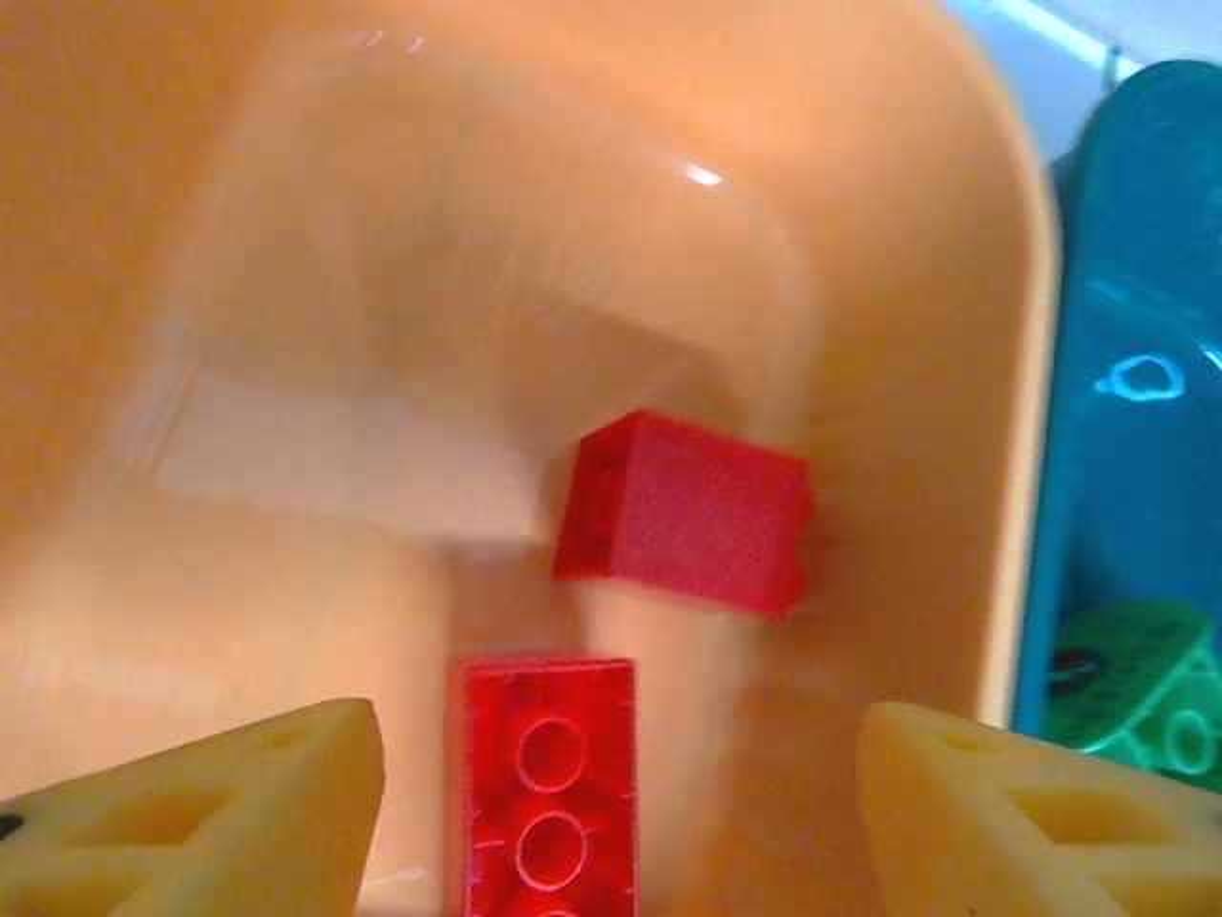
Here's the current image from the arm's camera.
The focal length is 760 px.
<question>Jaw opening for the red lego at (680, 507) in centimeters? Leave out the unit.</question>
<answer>3.1</answer>
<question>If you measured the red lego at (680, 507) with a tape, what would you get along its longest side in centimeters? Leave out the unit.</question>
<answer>4.7</answer>
